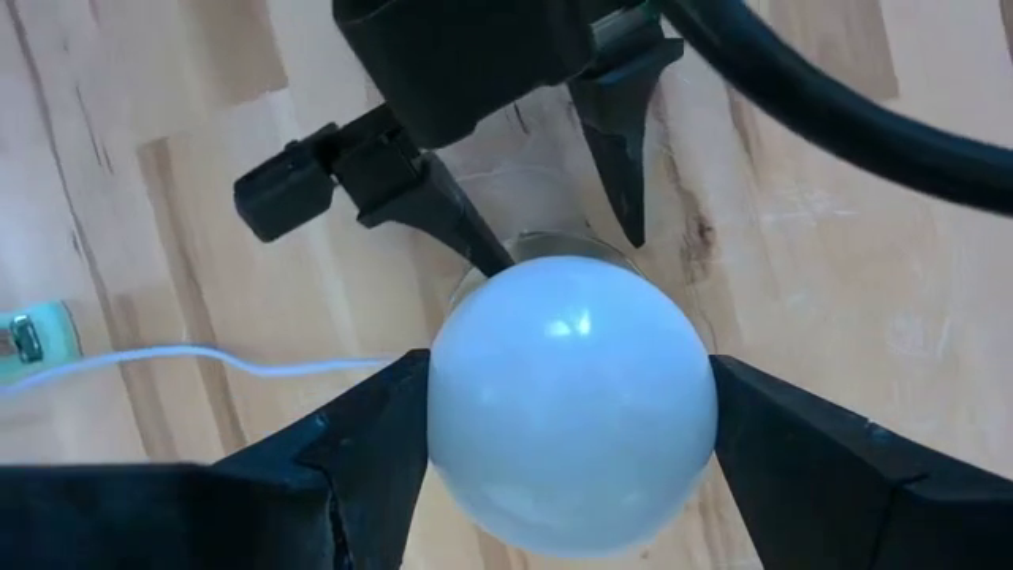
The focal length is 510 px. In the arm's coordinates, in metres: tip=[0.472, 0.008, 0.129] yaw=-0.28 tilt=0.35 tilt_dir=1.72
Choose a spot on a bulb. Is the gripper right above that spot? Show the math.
Bulb: at (567, 404)
Going straight down, the gripper lands at: (558, 379)
Gap right in the image ~ 0.003 m
Gap up in the image ~ 0.000 m
Image right, in the arm's axes = (cos(yaw), sin(yaw)) = (cos(-0.28), sin(-0.28)) = (0.961, -0.276)
Image up, in the arm's axes = (-sin(yaw), cos(yaw)) = (0.276, 0.961)
Move = gap right * image right + gap up * image up = 0.003 * (0.961, -0.276) + 0.000 * (0.276, 0.961) = (0.003, -0.001) m
Target = tip + move = (0.472, 0.008) + (0.003, -0.001) = (0.475, 0.007) m
Distance to move = sqrt(0.003**2 + (-0.001)**2) = 0.003 m
Lined up (within 0.02 m)? 0.003 < 0.02, so yes
